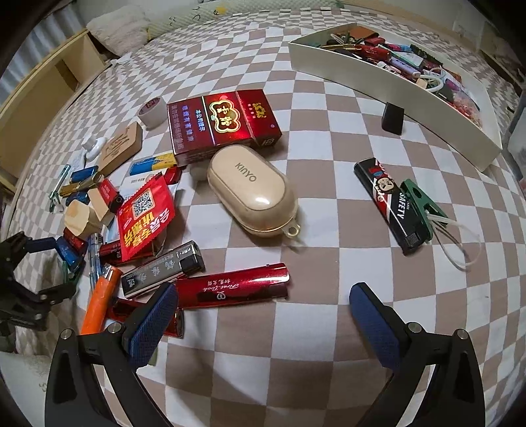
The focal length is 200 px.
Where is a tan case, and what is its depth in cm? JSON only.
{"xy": [256, 193], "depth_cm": 11.7}
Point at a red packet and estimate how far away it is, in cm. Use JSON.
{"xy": [148, 211], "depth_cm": 15.0}
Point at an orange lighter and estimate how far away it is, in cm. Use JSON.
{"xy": [107, 283], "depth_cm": 13.5}
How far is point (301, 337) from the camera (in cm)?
11.3
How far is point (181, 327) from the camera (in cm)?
12.5
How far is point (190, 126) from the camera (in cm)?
13.8
